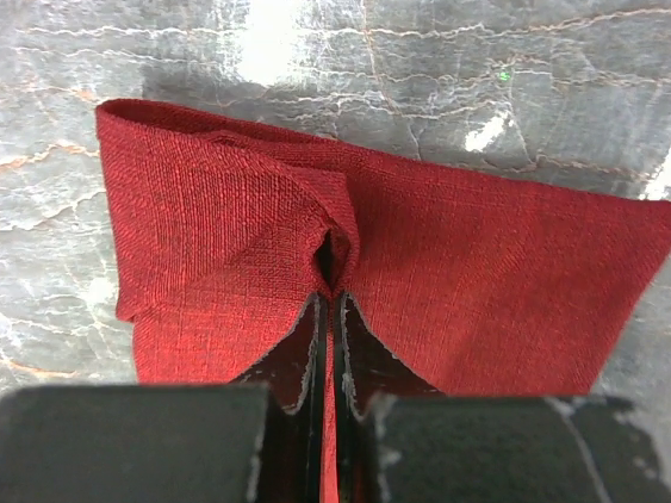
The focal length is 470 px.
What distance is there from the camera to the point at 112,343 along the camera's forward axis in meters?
0.198

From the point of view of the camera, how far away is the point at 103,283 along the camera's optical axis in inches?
7.13

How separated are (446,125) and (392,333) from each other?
71 mm

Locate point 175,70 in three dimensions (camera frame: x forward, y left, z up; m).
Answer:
(0.136, 0.047, 0.053)

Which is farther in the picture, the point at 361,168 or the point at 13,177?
the point at 13,177

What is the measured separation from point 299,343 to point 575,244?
0.091 m

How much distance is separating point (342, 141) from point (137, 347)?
0.106 meters

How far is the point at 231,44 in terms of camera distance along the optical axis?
0.131 metres

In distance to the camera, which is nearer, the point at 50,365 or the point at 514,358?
the point at 514,358

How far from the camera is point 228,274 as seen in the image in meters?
0.151

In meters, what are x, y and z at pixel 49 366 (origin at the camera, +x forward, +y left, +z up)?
(0.210, 0.129, -0.052)

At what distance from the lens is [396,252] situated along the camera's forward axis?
0.147 metres

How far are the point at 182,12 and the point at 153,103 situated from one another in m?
0.026

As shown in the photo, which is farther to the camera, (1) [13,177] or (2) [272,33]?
(1) [13,177]

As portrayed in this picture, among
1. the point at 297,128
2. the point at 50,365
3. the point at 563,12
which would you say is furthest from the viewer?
the point at 50,365

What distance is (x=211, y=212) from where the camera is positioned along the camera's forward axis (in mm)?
138

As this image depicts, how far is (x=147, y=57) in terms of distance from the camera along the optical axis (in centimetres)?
13.5

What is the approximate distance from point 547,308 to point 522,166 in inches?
1.90

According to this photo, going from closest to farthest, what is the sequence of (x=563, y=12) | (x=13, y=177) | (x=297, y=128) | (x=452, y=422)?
(x=452, y=422) < (x=563, y=12) < (x=297, y=128) < (x=13, y=177)

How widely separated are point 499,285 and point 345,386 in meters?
0.086

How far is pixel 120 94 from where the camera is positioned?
0.142 meters

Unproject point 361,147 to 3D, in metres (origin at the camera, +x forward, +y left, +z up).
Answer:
(0.136, -0.008, 0.031)

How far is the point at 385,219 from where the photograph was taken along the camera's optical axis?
142 mm
